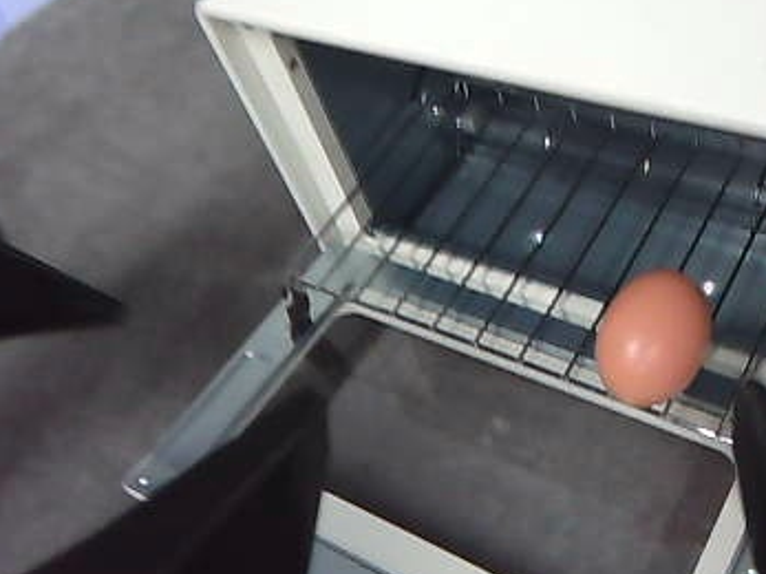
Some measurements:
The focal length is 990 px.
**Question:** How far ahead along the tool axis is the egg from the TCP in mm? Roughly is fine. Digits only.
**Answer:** 245

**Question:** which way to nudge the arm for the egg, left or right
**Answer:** right

